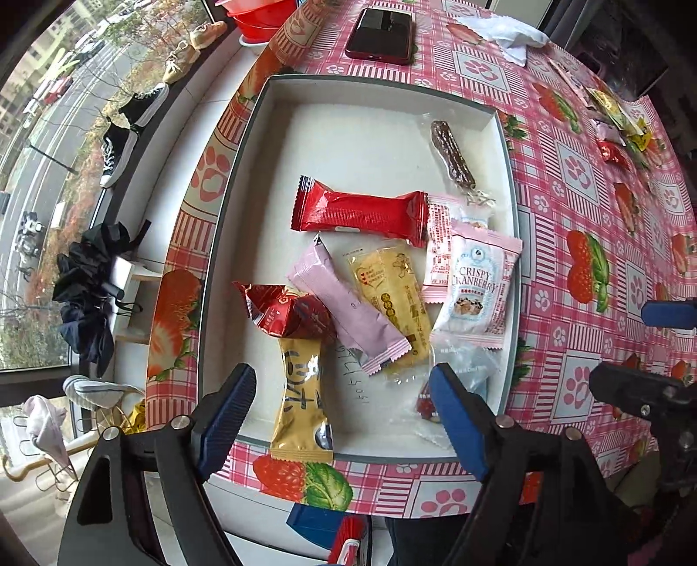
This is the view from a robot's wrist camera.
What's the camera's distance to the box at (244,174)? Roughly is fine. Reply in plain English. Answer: 18cm.
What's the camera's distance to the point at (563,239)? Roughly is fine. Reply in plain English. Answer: 19cm.
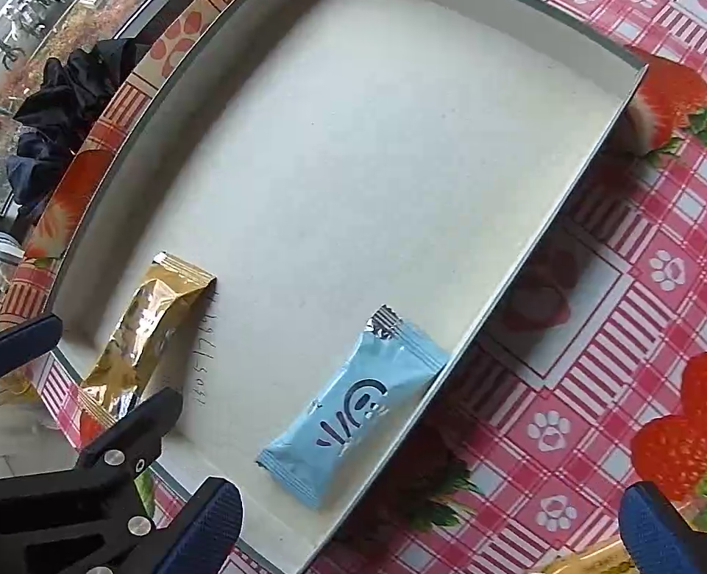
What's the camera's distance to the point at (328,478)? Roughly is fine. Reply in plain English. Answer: 21cm.
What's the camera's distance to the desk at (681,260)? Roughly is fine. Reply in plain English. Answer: 18cm.
